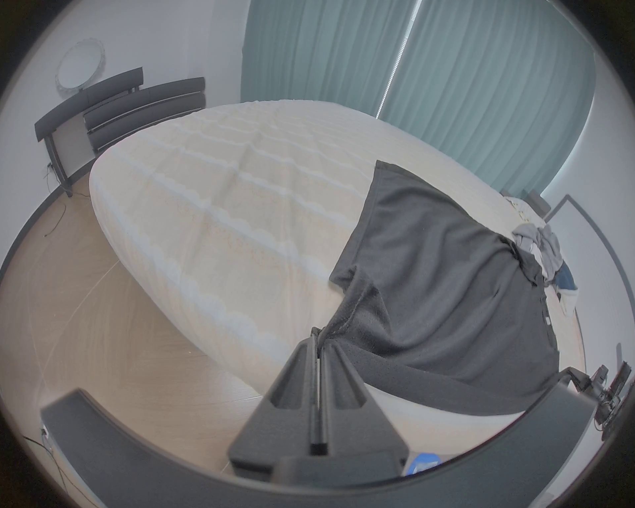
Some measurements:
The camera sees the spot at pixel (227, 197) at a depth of 7.2 inches.
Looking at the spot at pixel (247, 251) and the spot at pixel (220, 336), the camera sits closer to the spot at pixel (220, 336).
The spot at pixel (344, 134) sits 17.2 inches from the camera.
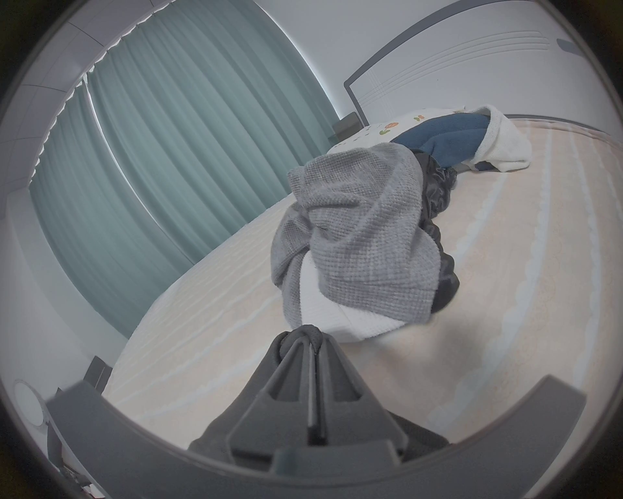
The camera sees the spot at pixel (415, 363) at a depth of 3.8 inches.
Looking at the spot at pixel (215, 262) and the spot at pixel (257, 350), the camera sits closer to the spot at pixel (257, 350).
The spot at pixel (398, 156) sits 5.7 inches from the camera.
